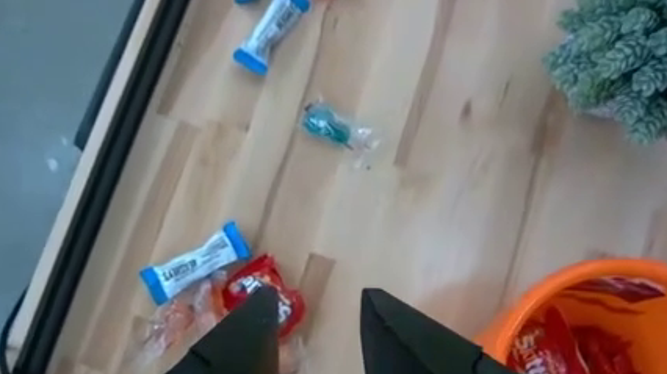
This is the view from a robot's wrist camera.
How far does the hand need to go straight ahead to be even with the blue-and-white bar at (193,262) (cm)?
29.5
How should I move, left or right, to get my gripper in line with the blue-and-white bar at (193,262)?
left
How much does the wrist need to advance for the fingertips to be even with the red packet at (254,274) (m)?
0.281
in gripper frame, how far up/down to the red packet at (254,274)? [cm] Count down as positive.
12.8
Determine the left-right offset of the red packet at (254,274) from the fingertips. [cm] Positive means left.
2.9
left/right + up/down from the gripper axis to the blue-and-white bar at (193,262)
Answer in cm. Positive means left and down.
[8.1, 12.4]
